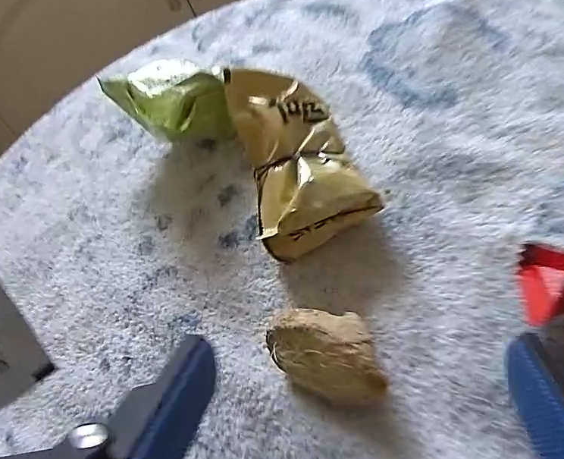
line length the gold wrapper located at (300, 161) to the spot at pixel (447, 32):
4.2 inches
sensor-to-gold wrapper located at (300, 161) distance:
5.9 inches
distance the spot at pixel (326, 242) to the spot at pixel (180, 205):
2.7 inches
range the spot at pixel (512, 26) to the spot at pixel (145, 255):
7.6 inches
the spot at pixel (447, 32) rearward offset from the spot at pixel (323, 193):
2.1 inches
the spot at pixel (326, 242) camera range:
6.1 inches
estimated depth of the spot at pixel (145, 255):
7.1 inches
